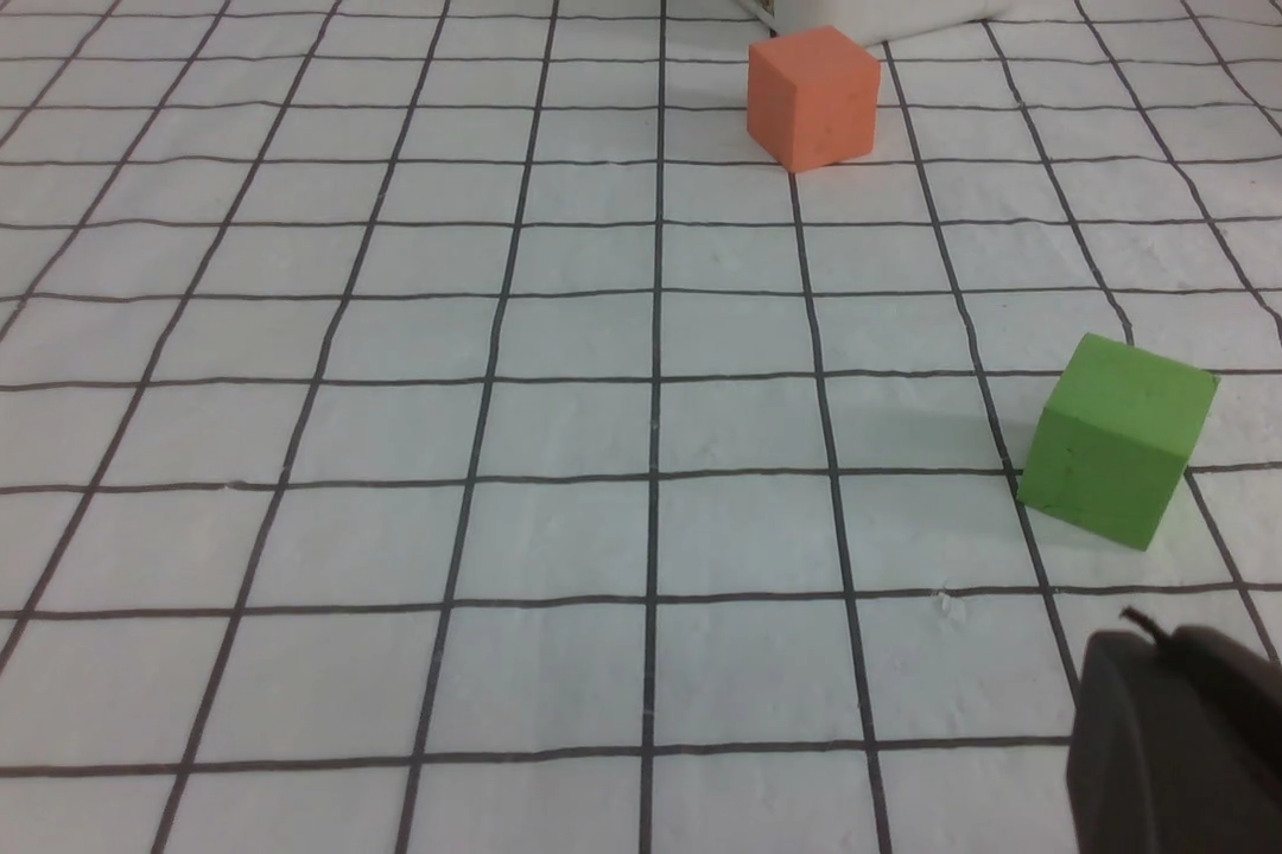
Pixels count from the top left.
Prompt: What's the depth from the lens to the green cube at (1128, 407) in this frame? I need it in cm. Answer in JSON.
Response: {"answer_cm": 26.3}

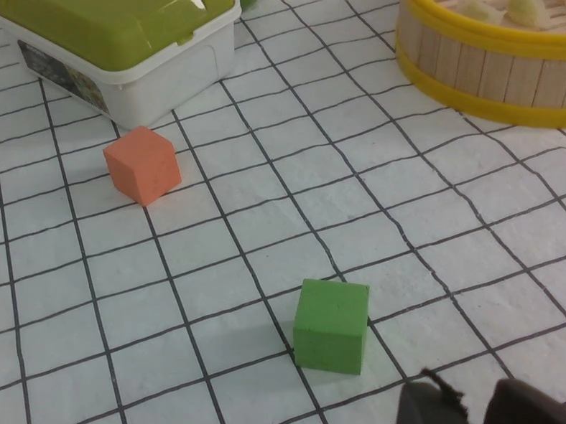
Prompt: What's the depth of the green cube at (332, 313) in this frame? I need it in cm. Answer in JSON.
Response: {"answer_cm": 32.9}

